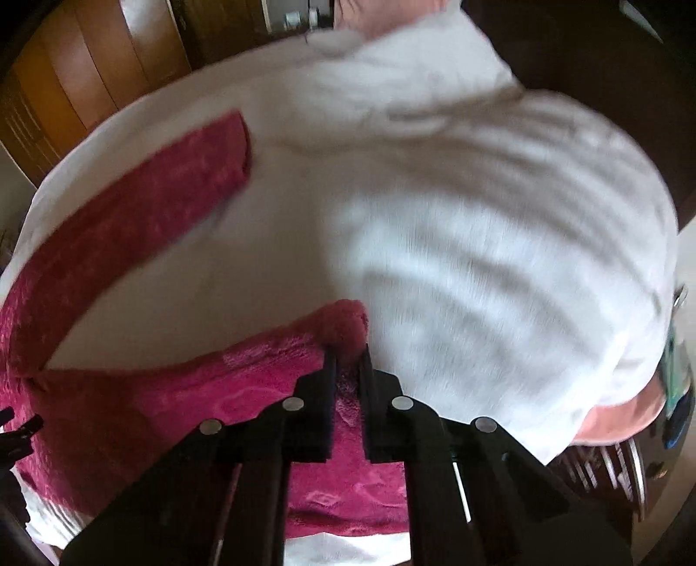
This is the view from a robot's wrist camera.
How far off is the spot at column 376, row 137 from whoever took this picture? approximately 31.9cm
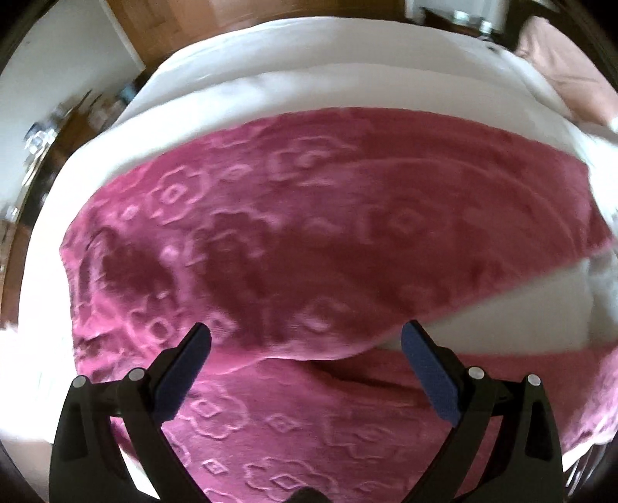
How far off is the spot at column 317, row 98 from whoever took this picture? approximately 26.0cm
